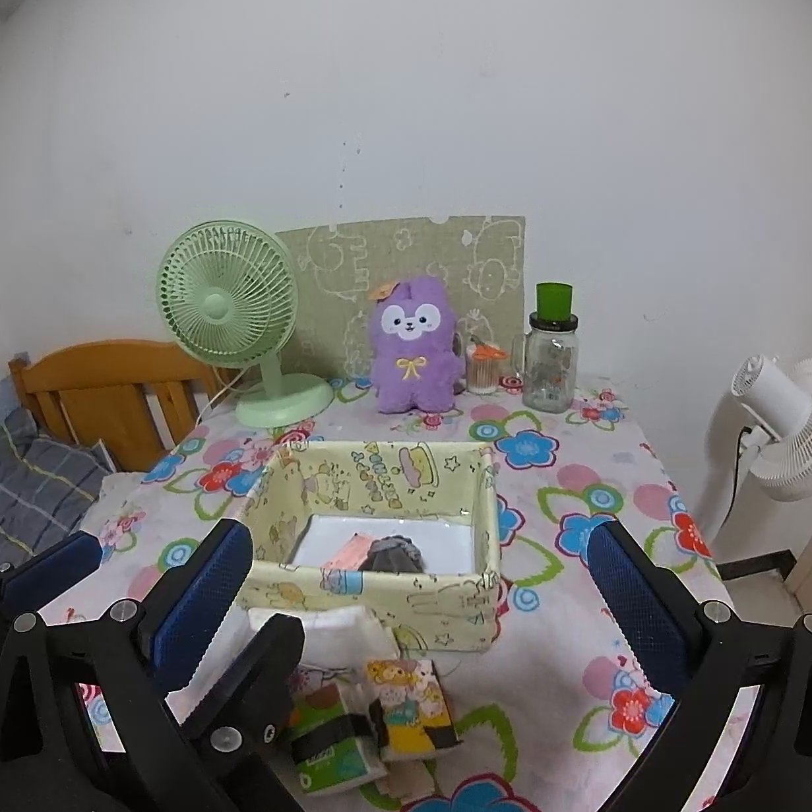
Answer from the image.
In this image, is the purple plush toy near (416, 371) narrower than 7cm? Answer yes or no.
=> no
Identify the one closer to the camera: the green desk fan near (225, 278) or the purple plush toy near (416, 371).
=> the green desk fan
